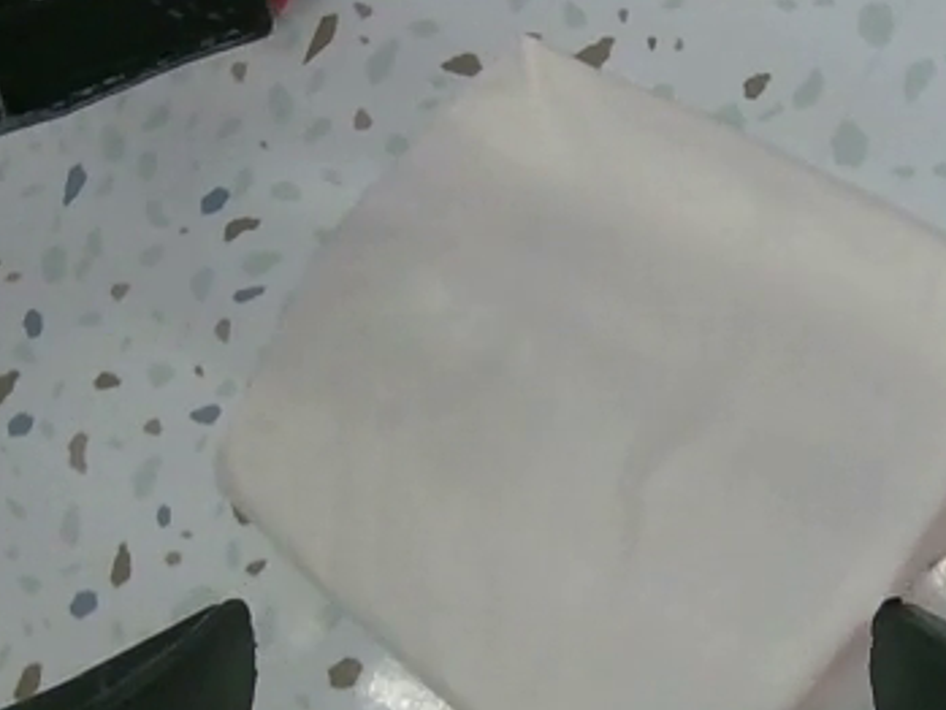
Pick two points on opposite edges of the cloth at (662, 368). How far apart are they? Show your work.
Physical span ≈ 23.7 cm
Edge pixels: (417, 670), (821, 174)
Span in the image = √((821 − 417)² + (670 − 174)²) = 640 px
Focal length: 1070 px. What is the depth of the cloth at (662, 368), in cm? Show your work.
Distance from the camera = focal length × physical span / span in the image = 1070 × 23.7 / 640 = 39.6 cm
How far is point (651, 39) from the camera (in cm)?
43.8
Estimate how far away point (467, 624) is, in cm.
39.8
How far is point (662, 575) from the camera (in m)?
0.37
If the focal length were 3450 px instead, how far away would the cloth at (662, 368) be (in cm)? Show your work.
Distance from the camera = focal length × physical span / span in the image = 3450 × 23.7 / 640 = 127.8 cm
